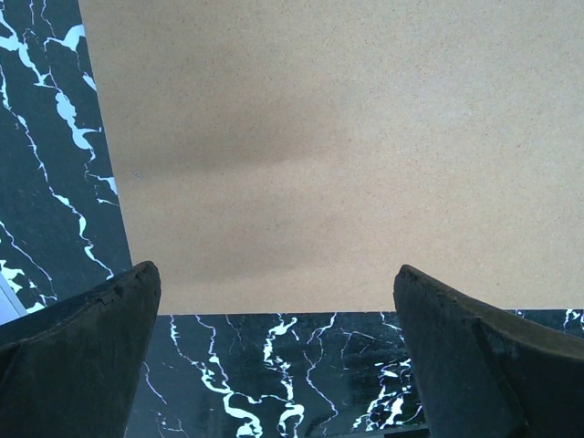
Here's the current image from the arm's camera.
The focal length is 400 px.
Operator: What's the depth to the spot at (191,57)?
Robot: 177 mm
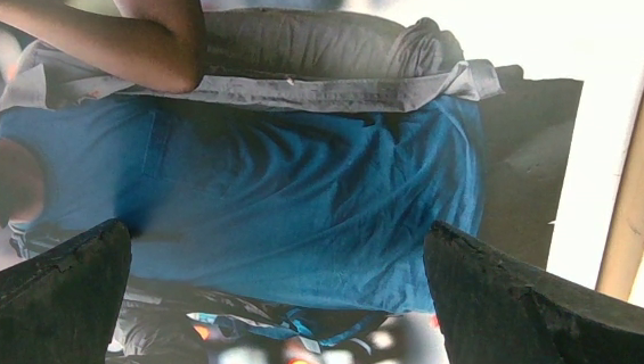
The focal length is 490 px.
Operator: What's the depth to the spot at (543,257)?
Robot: 164 mm
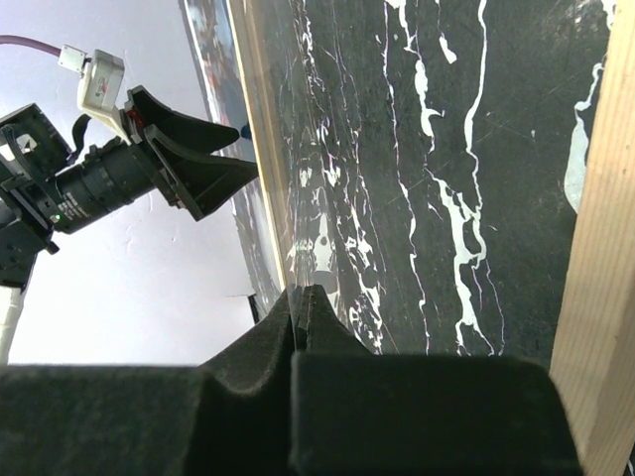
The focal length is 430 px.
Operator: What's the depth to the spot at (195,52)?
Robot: 675 mm
